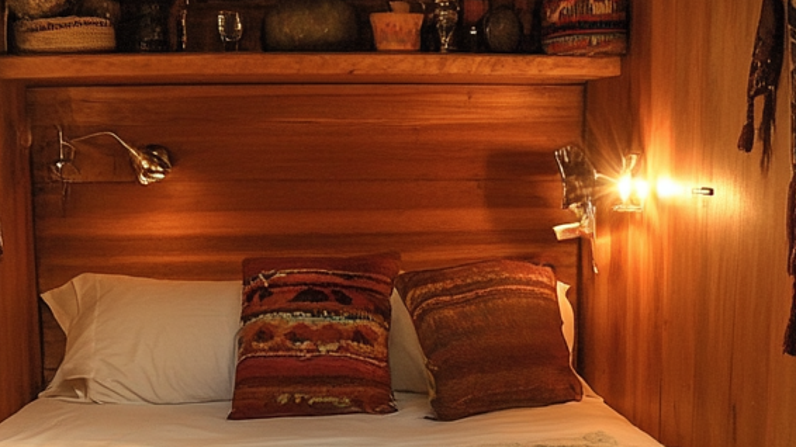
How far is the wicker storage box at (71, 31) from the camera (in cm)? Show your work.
Opposite edges: (13, 35), (115, 33)
Real size ≈ 30.2 cm
Apparent size = √((115 - 13)² + (35 - 33)²) = 102 px
Focal length ≈ 1230 px
Distance from the camera = focal length × real size / apparent size = 1230 × 30.2 / 102 = 364.2 cm
